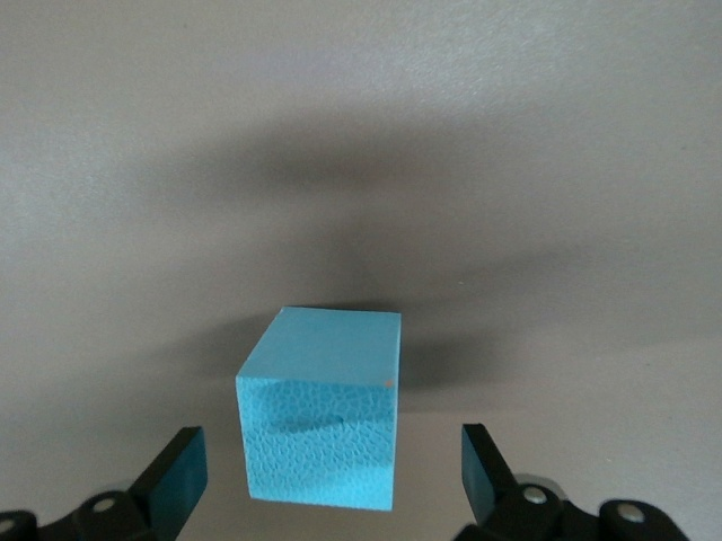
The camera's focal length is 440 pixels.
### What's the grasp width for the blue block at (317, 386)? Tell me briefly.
For the blue block at (317, 386), the width is 5.9 centimeters.

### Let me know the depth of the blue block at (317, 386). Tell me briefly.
The range from the camera to the blue block at (317, 386) is 15.9 centimeters.

